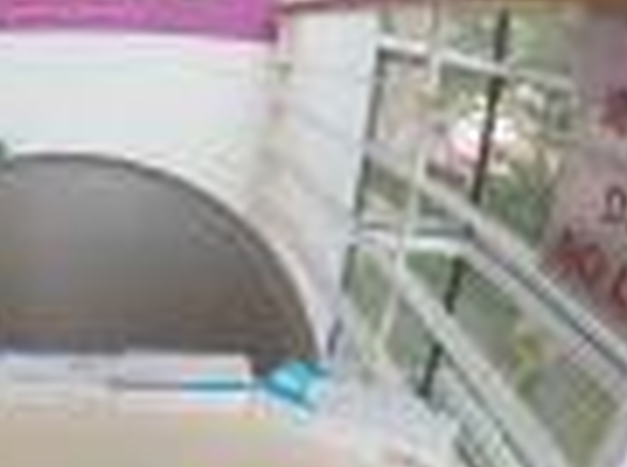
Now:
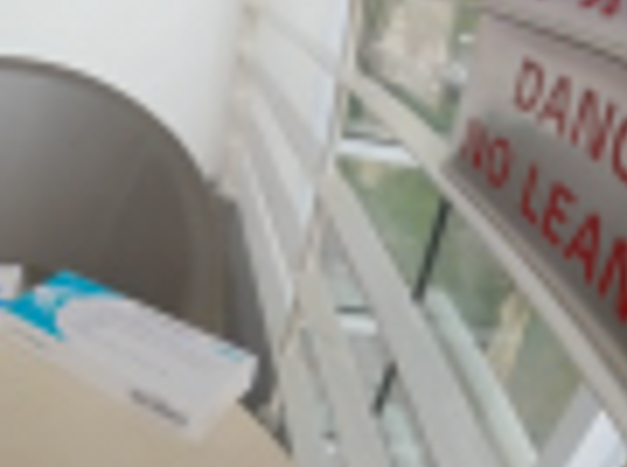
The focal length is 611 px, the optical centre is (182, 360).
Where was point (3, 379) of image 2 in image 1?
[271, 449]
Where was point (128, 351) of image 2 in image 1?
[371, 421]
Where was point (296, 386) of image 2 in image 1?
hidden
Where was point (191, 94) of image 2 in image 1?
[221, 189]
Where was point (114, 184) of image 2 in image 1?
[207, 279]
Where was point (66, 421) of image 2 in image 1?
out of view
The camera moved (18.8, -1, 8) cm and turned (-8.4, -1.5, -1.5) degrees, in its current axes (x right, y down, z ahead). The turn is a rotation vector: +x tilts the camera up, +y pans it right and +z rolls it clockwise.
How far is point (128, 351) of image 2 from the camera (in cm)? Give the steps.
In image 1: (371, 421)
Lens distortion: too large to triangulate
Depth: about 36.8 cm
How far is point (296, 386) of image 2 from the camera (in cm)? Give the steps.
In image 1: hidden, so can't triangulate
Depth: about 108.1 cm
